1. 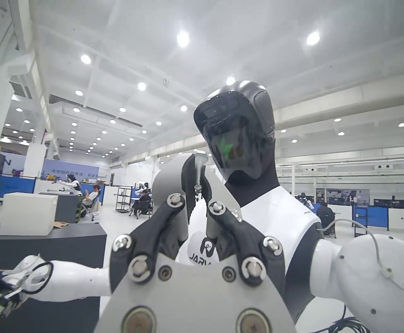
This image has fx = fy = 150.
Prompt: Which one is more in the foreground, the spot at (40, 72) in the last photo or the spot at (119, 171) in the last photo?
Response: The spot at (40, 72) in the last photo.

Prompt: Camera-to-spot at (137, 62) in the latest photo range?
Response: Approx. 3.68 m.

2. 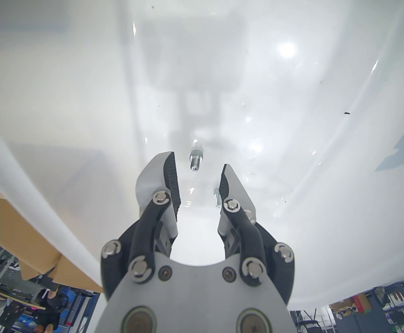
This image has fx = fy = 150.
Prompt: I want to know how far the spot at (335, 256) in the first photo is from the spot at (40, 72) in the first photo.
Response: Approx. 7.08 m.

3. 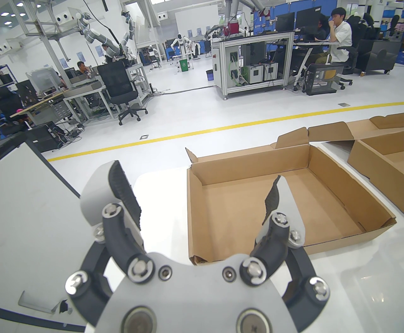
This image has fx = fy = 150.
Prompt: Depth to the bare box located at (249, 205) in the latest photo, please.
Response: Approx. 0.34 m.

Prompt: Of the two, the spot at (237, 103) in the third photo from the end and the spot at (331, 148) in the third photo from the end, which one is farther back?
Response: The spot at (331, 148) in the third photo from the end.

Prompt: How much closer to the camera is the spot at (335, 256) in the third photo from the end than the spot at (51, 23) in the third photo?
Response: 2.50 m.

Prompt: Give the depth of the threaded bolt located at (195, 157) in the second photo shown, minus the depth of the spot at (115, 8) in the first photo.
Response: -2.41 m.

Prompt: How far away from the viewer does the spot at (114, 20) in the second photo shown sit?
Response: Approx. 0.09 m.

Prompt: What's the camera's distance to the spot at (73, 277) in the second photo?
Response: Approx. 0.31 m.

